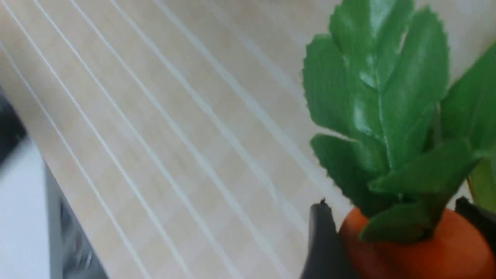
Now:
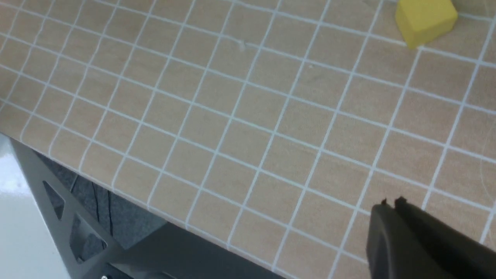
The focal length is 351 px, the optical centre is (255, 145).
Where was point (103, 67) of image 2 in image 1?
[134, 127]
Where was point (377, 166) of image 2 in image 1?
out of view
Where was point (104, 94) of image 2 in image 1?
[124, 154]
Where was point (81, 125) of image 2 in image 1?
[94, 173]
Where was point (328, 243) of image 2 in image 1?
out of view
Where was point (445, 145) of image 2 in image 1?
out of view
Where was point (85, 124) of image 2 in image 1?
[98, 174]
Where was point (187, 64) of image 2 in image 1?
[207, 169]
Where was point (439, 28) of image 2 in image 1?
out of view
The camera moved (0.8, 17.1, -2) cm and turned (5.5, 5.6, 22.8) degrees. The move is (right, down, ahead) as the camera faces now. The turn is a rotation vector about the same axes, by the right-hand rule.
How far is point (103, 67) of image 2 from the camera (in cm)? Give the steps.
In image 1: (134, 127)
Lens distortion: small
Corrected for the turn = (134, 127) rotated by (-5.5, -5.6, -22.8) degrees = (104, 217)
Parallax in y = 217 - 67 = 150 px
Pixels from centre = 217 - 145 = 72 px
Depth = (focal length · move down - pixels from centre · move ahead) / parallax = (351 · 17.1 - 72 · (-2)) / 150 = (6002.1 - (-144)) / 150 = 6146.1 / 150 = 41.0 cm
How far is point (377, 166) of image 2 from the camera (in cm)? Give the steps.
In image 1: out of view, so can't triangulate
Depth by eye ≈ 30.4 cm
